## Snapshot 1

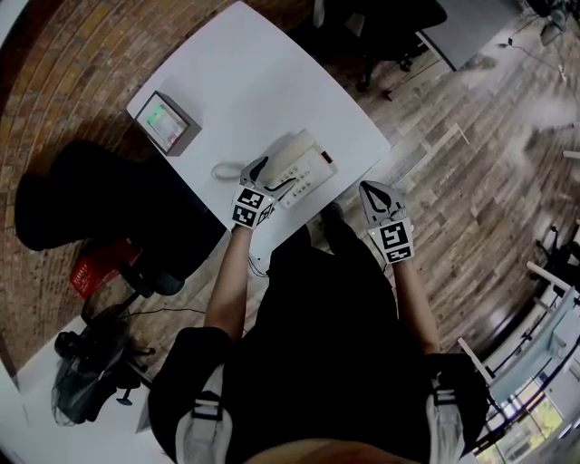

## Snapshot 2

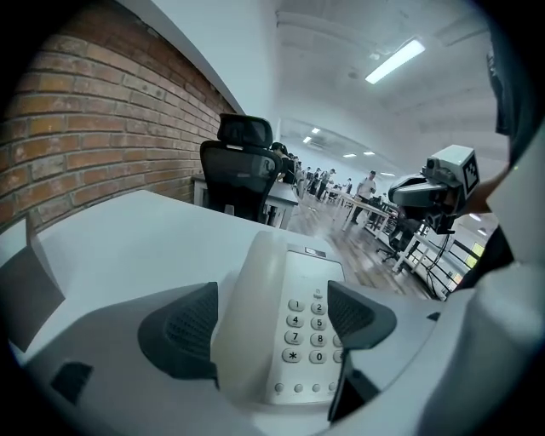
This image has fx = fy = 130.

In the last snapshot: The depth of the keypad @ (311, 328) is 0.12 meters.
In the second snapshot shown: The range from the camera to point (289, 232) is 0.43 meters.
